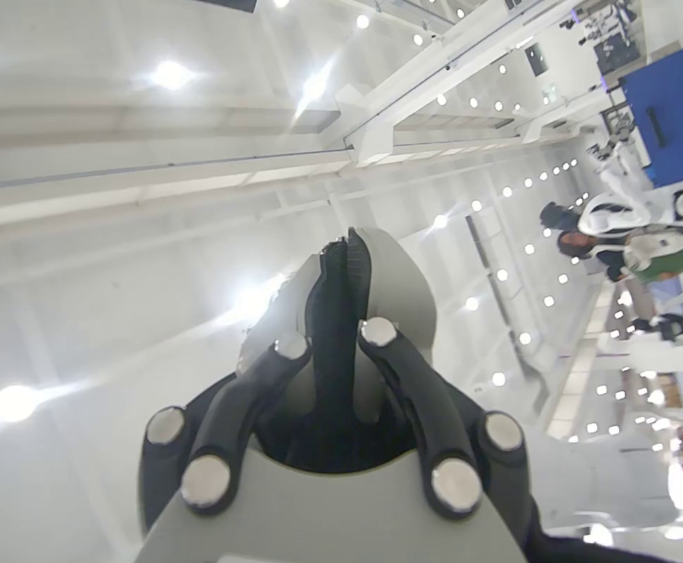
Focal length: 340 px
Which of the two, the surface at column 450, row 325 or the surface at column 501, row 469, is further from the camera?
The surface at column 450, row 325.
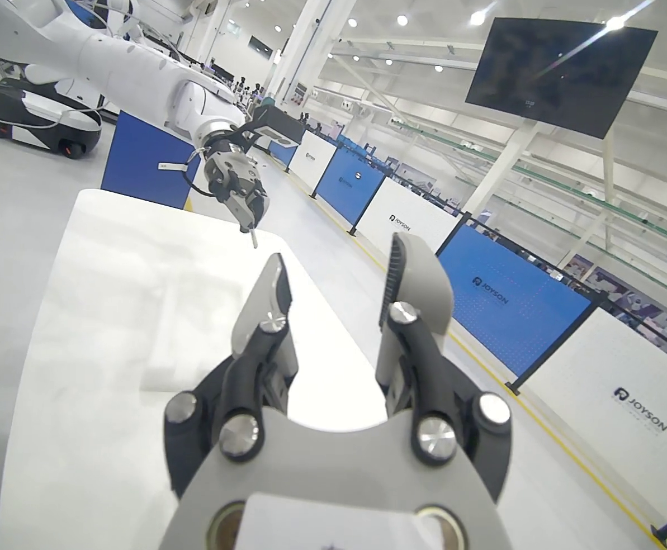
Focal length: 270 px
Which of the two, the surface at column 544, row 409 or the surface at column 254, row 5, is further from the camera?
The surface at column 254, row 5.
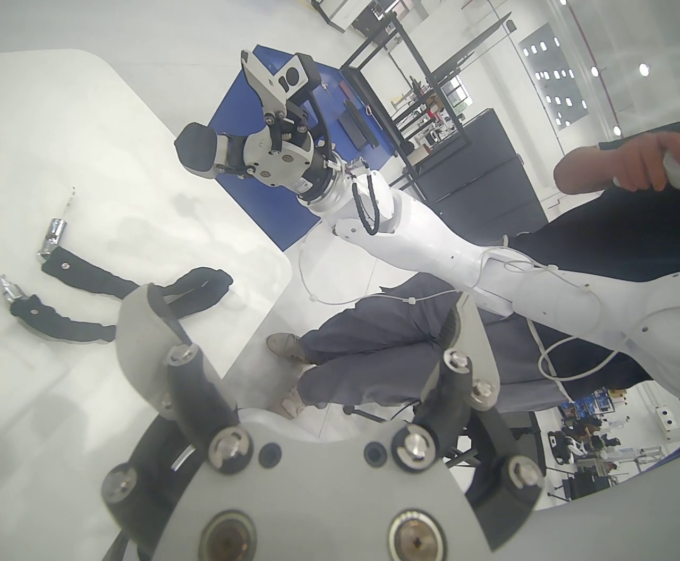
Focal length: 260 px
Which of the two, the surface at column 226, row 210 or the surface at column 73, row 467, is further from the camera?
The surface at column 226, row 210.
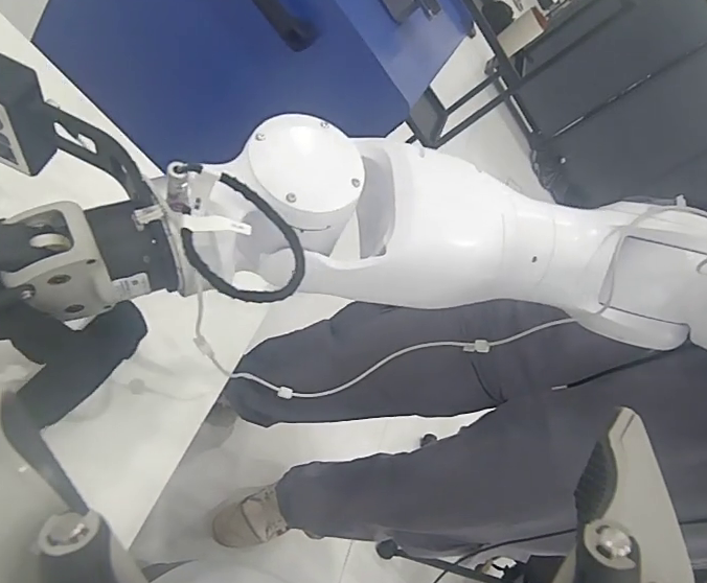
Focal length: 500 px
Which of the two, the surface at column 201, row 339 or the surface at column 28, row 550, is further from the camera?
The surface at column 201, row 339.
